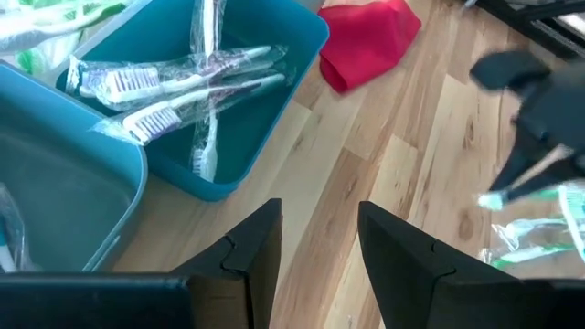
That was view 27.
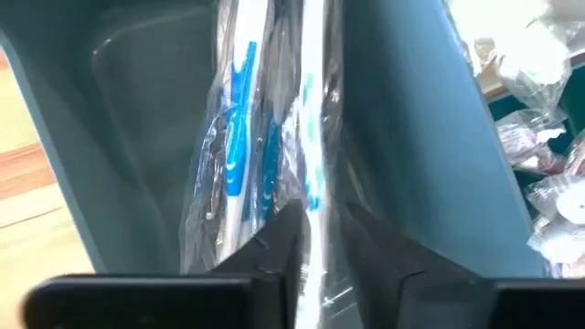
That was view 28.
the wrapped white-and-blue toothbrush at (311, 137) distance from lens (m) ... 0.095
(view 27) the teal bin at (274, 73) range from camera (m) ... 0.282
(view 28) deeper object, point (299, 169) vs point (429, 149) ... point (429, 149)
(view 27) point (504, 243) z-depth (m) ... 0.307
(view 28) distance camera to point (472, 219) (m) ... 0.123
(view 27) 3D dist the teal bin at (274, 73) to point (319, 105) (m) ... 0.059
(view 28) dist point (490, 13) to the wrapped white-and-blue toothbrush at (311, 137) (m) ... 0.076
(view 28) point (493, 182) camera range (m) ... 0.110
